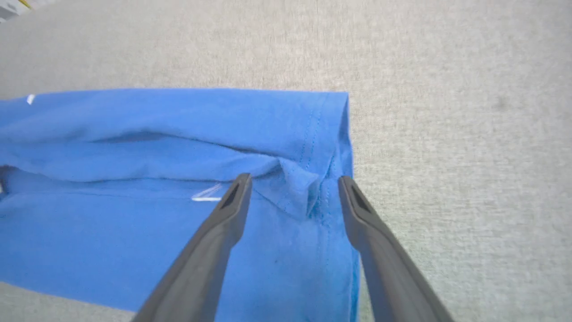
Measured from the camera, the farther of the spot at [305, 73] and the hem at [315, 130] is the spot at [305, 73].
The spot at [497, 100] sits 0.134 m from the camera.
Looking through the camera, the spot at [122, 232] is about 0.149 m away.
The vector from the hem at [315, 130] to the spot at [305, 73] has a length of 0.058 m.
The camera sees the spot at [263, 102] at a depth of 0.143 m.
